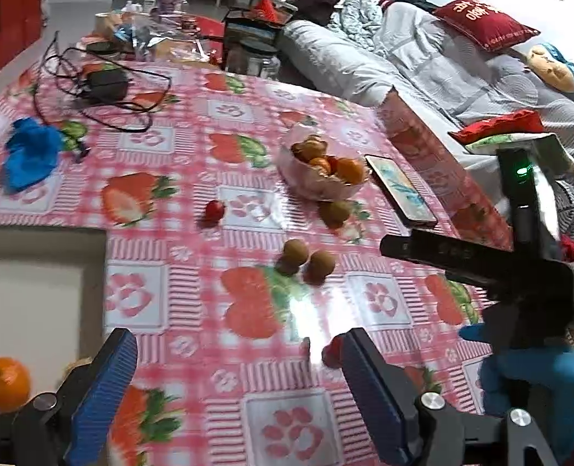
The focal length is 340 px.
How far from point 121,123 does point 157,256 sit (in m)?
0.246

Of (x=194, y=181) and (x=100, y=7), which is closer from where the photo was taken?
(x=194, y=181)

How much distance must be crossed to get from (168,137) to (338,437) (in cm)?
40.1

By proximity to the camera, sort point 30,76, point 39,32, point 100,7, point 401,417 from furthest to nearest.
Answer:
point 100,7 > point 39,32 > point 30,76 > point 401,417

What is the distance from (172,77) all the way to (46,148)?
13.04 inches

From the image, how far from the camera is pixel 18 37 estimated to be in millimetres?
1556

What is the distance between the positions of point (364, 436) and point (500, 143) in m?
1.112

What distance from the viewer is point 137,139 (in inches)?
15.55

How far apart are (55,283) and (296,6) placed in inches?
110.13

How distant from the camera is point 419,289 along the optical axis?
380 millimetres

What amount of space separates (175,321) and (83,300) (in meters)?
0.077

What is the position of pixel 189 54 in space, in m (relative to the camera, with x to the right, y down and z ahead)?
(-0.256, -0.505, 0.822)

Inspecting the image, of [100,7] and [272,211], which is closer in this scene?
[272,211]

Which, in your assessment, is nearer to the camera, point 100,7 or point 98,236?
point 98,236

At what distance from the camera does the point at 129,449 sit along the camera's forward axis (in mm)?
169

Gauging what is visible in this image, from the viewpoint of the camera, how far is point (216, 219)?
33.5cm

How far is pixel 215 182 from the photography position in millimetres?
383

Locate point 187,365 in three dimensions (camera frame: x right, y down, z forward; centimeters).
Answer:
(-7.1, 9.9, 22.8)

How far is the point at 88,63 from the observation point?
52.7 cm

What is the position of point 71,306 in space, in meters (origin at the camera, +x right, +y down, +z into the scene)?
(-0.166, 0.057, 0.219)

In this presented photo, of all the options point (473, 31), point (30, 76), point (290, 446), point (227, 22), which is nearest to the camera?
point (290, 446)

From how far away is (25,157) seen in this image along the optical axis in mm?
296

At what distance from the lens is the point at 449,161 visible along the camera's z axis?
0.577 m
